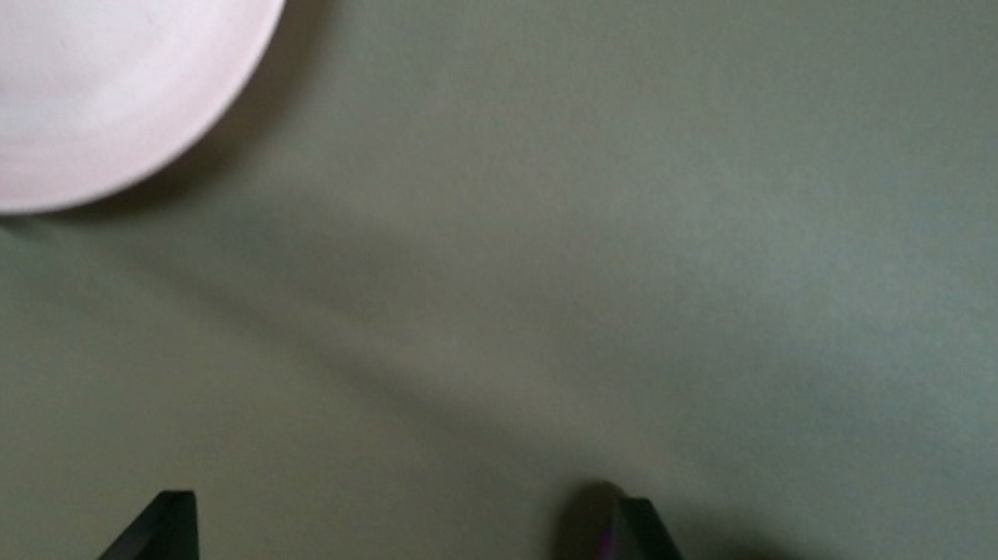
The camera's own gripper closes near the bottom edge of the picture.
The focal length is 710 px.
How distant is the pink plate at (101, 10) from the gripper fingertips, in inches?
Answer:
7.6 inches.
